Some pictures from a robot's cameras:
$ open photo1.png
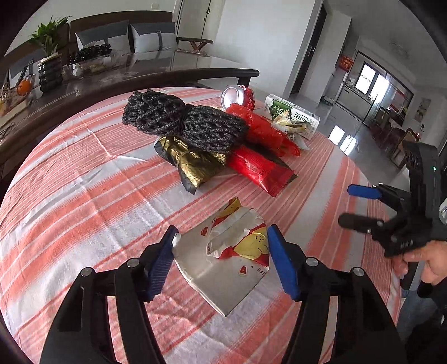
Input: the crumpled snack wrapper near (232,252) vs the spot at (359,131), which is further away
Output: the spot at (359,131)
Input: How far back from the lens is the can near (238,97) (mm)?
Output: 282 millimetres
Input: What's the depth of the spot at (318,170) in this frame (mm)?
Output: 252 millimetres
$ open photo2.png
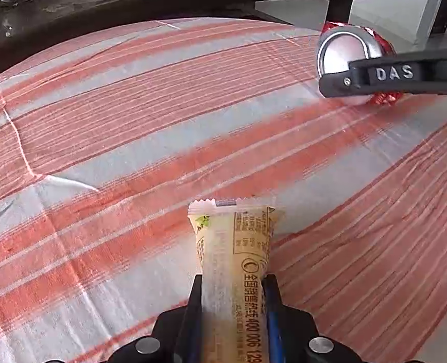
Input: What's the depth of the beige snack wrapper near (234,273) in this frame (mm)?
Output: 106 millimetres
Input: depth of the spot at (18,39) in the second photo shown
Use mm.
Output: 287 millimetres
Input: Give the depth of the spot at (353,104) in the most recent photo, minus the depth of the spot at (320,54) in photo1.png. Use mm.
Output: -2121 millimetres
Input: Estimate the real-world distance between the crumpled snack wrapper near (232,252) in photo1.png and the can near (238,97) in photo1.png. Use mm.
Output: 269 millimetres
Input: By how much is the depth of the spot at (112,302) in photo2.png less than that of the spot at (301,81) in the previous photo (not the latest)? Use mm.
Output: 2766 millimetres
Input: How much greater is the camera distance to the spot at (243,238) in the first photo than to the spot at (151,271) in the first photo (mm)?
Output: 36 millimetres
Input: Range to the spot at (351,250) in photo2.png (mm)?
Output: 146 millimetres
